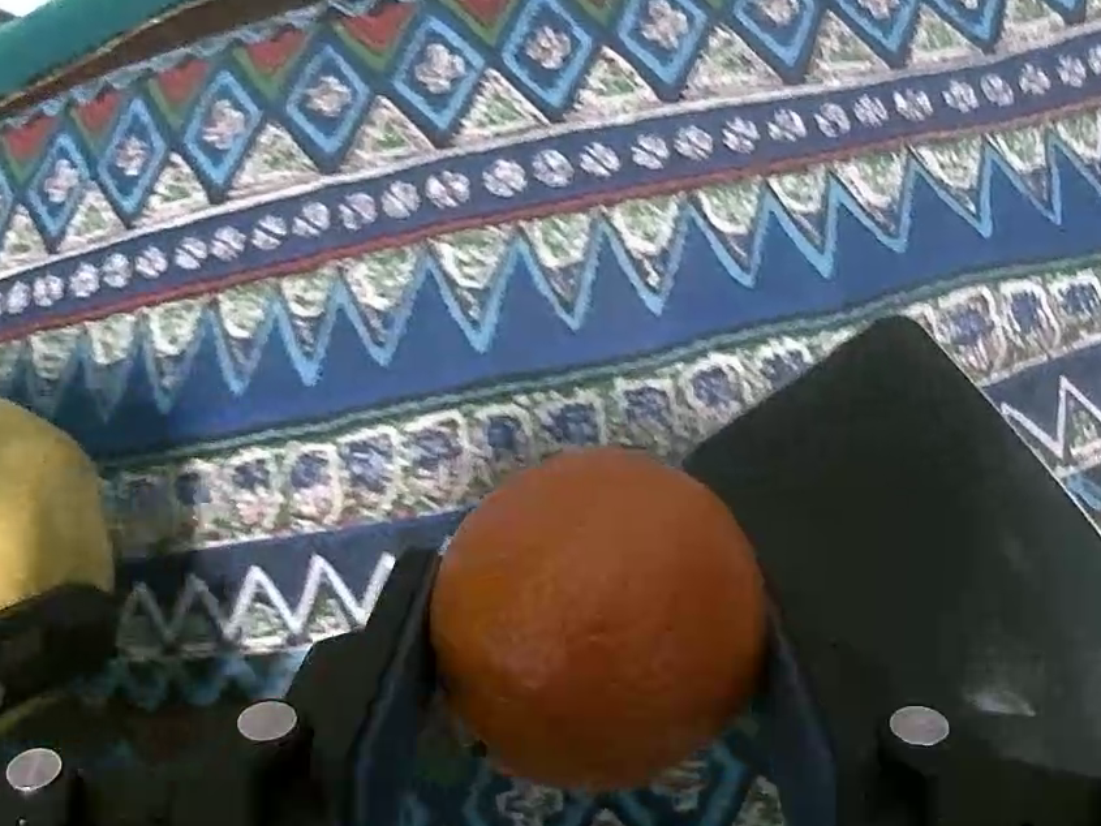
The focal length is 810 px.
camera-to-orange at (600, 631) distance: 88 millimetres
gripper opening for the orange at (600, 631): 43 millimetres
